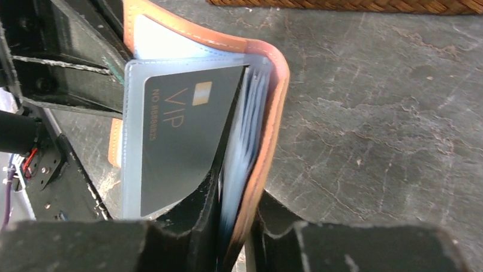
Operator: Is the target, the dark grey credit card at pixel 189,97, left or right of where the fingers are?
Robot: Left
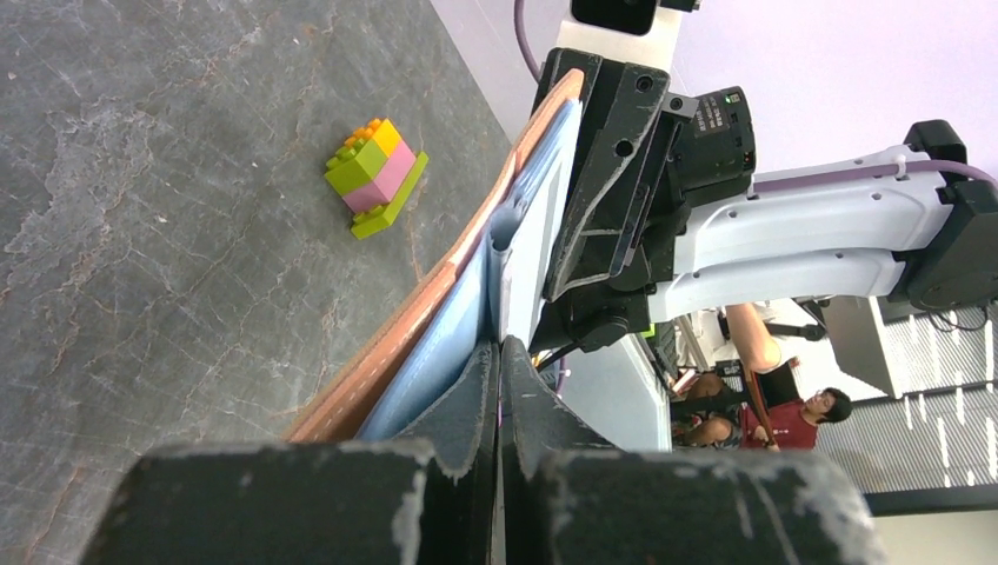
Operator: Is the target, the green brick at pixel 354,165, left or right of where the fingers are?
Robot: Left
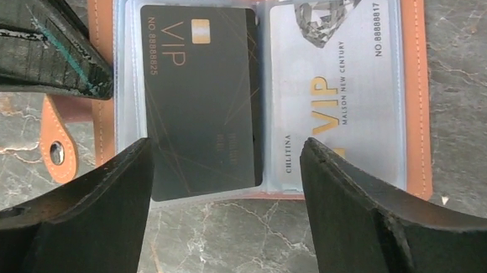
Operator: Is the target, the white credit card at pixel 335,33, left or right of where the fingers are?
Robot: Right
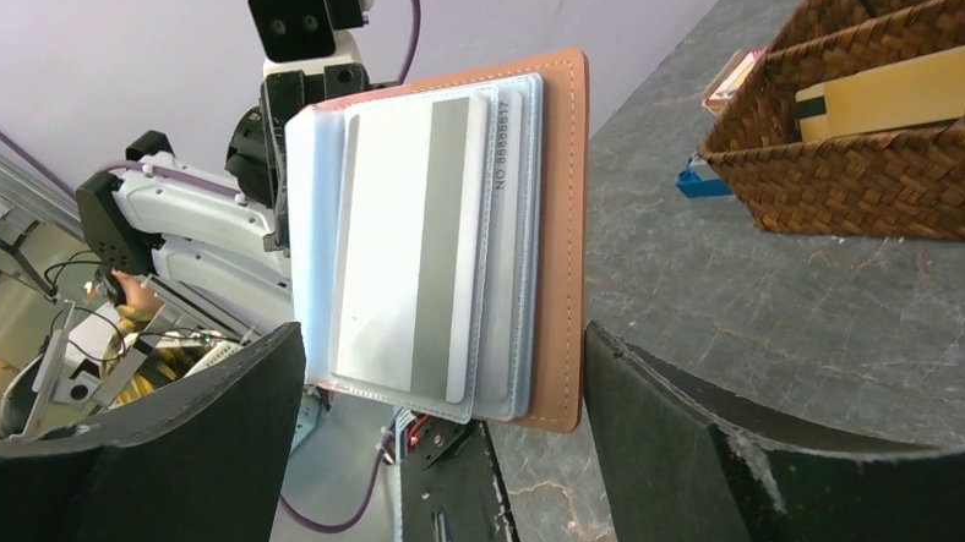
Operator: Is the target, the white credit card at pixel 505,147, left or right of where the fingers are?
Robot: Right
